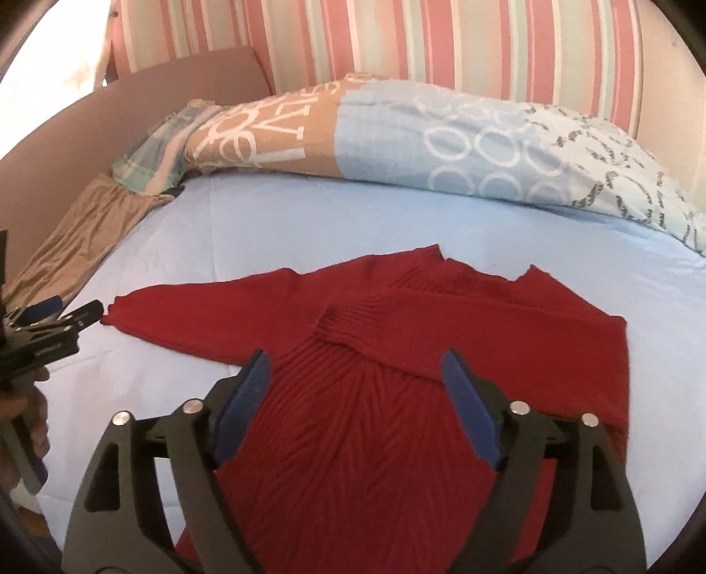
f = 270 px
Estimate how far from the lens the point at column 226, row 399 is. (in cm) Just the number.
7.6
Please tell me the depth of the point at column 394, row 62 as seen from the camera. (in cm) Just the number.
104.6
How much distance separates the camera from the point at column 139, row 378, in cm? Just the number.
26.4
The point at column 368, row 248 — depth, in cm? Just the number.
40.1
